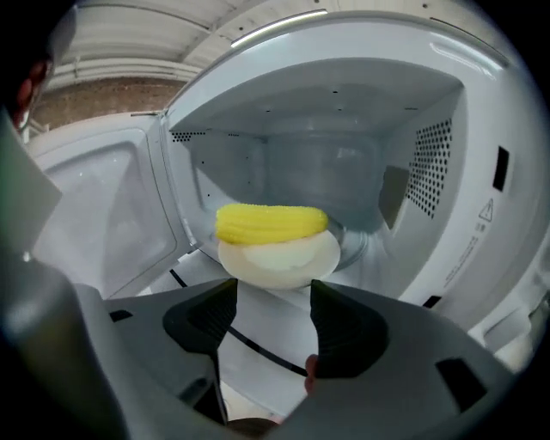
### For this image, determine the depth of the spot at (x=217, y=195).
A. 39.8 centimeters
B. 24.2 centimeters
B

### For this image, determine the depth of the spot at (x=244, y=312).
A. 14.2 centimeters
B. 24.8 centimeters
A

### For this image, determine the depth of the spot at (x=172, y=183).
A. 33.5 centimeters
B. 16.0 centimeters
B

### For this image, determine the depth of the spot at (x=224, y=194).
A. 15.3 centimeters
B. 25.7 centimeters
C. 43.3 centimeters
B

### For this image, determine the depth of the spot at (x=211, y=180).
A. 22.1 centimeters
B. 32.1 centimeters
A

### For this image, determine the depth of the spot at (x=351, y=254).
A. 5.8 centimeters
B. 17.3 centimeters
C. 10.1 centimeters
B

